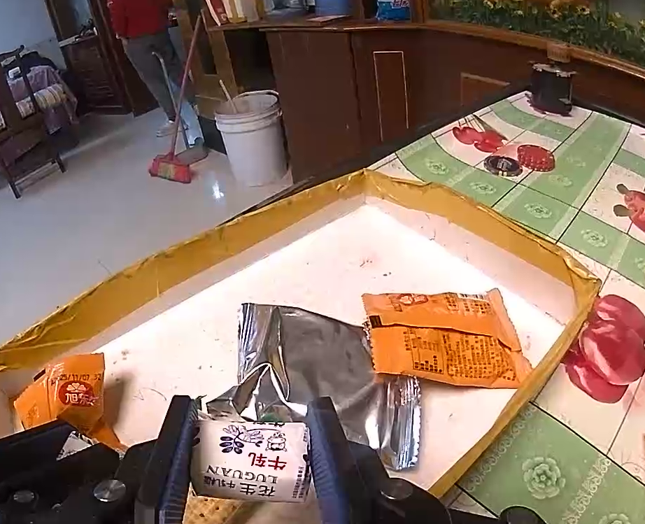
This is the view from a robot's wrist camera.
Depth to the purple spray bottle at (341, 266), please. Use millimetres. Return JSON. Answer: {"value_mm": null}
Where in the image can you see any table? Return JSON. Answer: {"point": [608, 208]}
